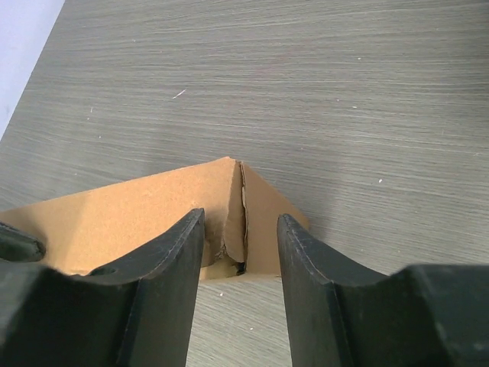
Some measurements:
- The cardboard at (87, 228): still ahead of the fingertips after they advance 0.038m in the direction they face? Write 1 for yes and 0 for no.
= 0
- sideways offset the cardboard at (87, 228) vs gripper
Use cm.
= left 10.0
